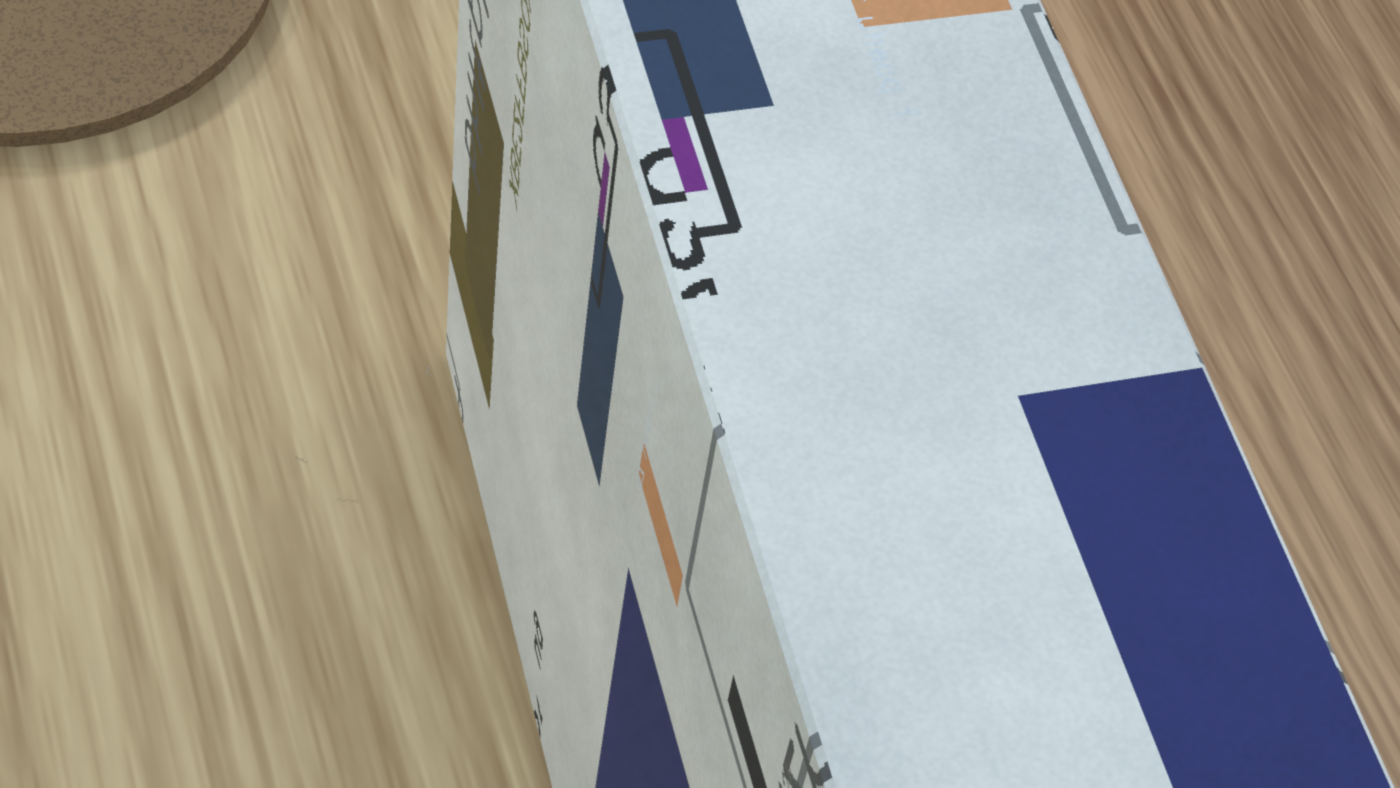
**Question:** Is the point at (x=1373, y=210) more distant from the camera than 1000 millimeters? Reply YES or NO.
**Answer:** YES

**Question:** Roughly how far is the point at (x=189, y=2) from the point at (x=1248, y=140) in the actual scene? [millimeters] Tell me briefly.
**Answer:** Close to 1087 millimeters.

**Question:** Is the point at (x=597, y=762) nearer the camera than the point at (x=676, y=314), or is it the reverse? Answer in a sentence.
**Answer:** The point at (x=676, y=314) is closer.

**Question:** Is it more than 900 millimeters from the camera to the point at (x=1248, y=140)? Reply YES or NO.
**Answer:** YES

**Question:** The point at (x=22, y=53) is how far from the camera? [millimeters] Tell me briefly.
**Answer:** 507 millimeters, roughly.

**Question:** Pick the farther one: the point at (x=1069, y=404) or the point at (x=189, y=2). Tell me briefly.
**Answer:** The point at (x=189, y=2), by depth.

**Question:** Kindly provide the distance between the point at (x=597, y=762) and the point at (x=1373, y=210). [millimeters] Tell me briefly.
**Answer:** Just about 1196 millimeters.

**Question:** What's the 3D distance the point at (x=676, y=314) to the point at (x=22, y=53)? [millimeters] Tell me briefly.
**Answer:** Estimated: 262 millimeters.

